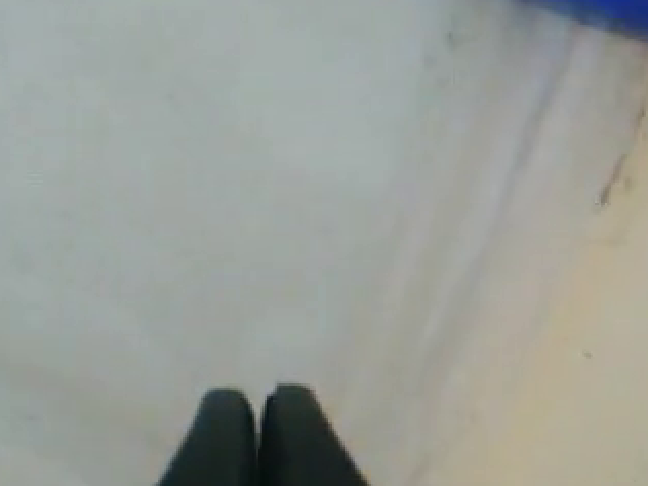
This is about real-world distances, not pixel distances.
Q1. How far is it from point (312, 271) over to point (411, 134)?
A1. 3.2 centimeters

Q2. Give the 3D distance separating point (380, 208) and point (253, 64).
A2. 3.6 centimeters

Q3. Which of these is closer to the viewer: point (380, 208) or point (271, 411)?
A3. point (271, 411)

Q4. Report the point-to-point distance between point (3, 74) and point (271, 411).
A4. 9.9 centimeters

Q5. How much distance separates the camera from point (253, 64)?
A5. 18.4 centimeters

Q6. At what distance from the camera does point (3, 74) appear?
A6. 17.9 centimeters

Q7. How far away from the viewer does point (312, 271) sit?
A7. 19.1 centimeters

